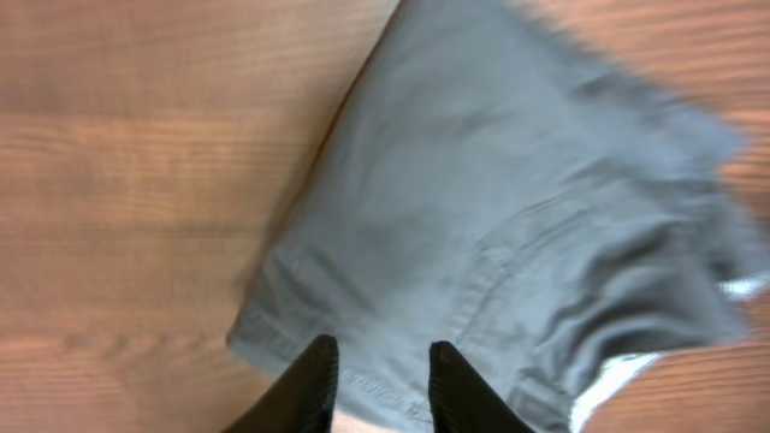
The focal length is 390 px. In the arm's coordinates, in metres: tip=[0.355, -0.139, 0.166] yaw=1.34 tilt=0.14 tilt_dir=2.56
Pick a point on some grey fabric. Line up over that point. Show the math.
Grey fabric: at (520, 227)
Where the gripper would land: (372, 183)
Error right in the image ≈ 0.104 m
Error up in the image ≈ -0.030 m
Image right, in the arm's axes = (cos(yaw), sin(yaw)) = (cos(1.34), sin(1.34)) = (0.229, 0.973)
Image up, in the arm's axes = (-sin(yaw), cos(yaw)) = (-0.973, 0.229)
Move = error right · image right + error up · image up = 0.104 · (0.229, 0.973) + (-0.030) · (-0.973, 0.229) = (0.053, 0.094) m
Goal = tip + move = (0.355, -0.139) + (0.053, 0.094) = (0.408, -0.045) m
Distance to move = √(0.053² + 0.094²) = 0.108 m
Lined up before the move (within 0.02 m)? 0.108 ≥ 0.02, so no
